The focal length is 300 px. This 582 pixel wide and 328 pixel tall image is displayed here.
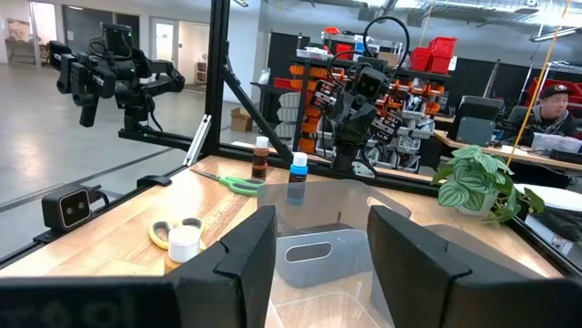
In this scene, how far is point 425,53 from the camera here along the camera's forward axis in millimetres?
2020

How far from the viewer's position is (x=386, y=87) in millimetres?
581

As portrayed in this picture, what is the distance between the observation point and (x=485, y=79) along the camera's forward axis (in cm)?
386.6

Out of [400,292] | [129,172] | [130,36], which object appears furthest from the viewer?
[129,172]

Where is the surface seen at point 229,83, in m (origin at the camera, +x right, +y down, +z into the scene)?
(-0.155, -0.208, 0.744)

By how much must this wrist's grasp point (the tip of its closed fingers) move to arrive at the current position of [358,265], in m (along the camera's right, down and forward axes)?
(0.077, 0.110, 0.267)

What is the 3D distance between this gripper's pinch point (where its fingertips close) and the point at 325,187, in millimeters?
386

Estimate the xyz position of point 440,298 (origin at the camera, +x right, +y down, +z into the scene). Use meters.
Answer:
(0.032, 0.028, 0.062)

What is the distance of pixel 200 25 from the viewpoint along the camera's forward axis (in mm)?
4628

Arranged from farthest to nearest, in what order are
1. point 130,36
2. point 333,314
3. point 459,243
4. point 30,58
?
point 30,58 > point 130,36 > point 459,243 > point 333,314

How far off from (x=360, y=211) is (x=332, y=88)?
0.840ft

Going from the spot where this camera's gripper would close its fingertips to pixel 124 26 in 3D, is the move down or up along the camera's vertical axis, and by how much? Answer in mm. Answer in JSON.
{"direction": "up", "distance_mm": 354}

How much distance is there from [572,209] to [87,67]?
6.899 feet

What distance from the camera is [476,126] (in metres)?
2.100

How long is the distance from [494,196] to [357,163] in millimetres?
309

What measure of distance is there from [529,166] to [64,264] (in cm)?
279.6

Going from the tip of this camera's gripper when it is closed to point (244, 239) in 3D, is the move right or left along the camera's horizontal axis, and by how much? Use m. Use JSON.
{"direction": "left", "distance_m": 0.023}

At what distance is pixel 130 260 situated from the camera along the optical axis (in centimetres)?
36.1

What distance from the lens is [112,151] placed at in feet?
10.508

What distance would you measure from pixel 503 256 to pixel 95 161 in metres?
3.336

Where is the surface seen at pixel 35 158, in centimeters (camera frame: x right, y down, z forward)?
(-240.3, -6.0, 272.8)

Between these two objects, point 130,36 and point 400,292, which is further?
point 130,36

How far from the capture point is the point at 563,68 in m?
3.483

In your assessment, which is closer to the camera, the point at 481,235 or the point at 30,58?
the point at 481,235

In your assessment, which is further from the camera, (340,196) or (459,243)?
(340,196)

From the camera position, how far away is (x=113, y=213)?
0.455 metres

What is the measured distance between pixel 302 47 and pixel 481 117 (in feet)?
5.667
